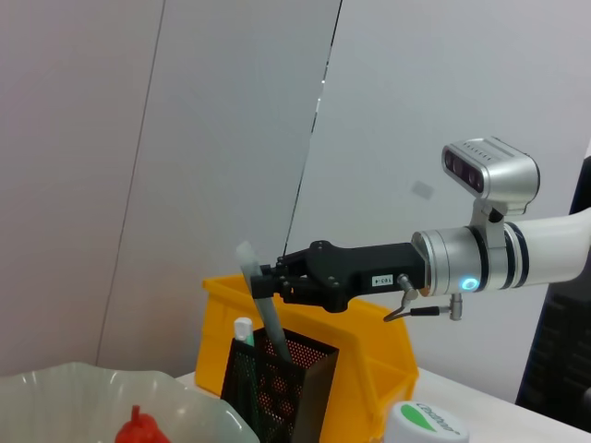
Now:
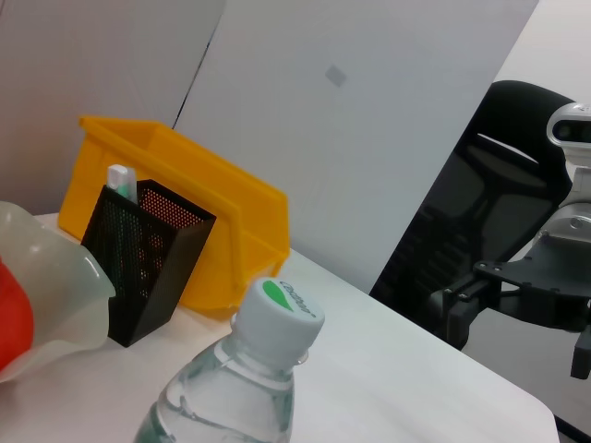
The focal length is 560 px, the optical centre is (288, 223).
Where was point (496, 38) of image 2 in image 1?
[573, 119]
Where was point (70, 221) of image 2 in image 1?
[206, 378]
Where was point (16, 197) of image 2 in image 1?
[155, 365]
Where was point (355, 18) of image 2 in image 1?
[428, 135]
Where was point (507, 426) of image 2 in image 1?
out of view
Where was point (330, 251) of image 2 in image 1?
[460, 363]
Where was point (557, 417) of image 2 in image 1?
out of view
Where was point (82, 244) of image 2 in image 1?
[222, 398]
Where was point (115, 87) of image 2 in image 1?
[225, 246]
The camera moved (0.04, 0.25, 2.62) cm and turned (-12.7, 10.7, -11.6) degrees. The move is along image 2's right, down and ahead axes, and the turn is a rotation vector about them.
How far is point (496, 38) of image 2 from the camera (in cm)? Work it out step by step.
Same point in image 1: (573, 119)
Lens distortion: small
Corrected for the turn = (573, 119) rotated by (12.7, -10.7, 11.6) degrees = (490, 47)
Shift in y = 47 − 38 = 9 px, too small to triangulate
Estimated depth ≈ 77.3 cm
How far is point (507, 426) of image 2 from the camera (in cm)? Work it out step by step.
Same point in image 1: out of view, so can't triangulate
Estimated depth ≈ 64.2 cm
